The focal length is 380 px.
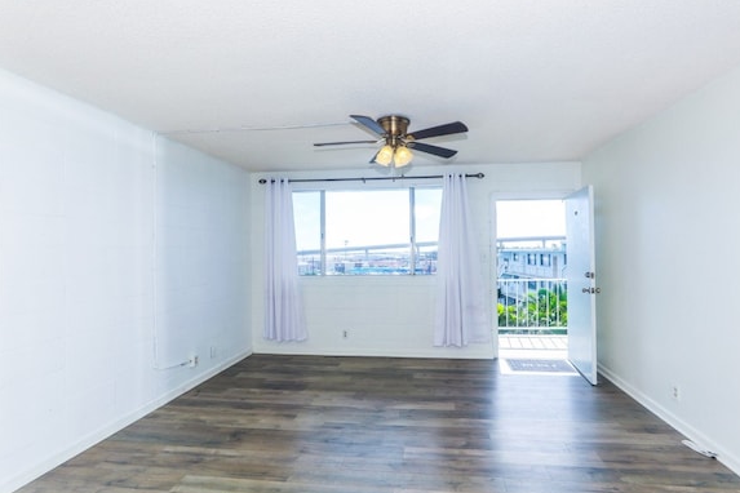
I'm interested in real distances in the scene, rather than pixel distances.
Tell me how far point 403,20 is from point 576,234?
3.24 meters

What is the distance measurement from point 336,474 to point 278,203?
326cm

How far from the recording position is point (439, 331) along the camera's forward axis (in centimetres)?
449

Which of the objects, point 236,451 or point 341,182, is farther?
point 341,182

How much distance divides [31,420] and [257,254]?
2.92m

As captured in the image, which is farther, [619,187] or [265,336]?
[265,336]

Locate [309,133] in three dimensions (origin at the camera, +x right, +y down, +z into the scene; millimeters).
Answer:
(-518, -976, 3316)

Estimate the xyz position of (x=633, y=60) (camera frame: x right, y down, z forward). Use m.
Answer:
(1.40, -0.99, 1.96)

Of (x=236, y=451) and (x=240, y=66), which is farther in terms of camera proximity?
(x=236, y=451)

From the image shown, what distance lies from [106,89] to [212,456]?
242 cm

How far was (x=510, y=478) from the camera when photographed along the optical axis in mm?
2179

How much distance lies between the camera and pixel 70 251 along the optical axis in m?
2.57

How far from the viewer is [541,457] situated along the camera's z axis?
2.37 meters

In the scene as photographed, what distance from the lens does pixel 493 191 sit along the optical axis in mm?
4569

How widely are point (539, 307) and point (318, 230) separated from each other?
326 cm

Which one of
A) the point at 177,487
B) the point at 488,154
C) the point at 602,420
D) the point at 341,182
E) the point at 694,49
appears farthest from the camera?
the point at 341,182

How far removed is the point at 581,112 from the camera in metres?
2.80

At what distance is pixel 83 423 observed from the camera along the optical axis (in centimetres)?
265

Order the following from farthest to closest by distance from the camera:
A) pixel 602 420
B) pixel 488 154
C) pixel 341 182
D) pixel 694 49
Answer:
1. pixel 341 182
2. pixel 488 154
3. pixel 602 420
4. pixel 694 49

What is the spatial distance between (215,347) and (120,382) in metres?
1.27

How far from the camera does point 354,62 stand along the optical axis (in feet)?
6.70

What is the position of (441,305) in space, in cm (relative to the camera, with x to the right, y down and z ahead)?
(84, 69, 448)

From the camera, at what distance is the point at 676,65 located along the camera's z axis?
2.03 m
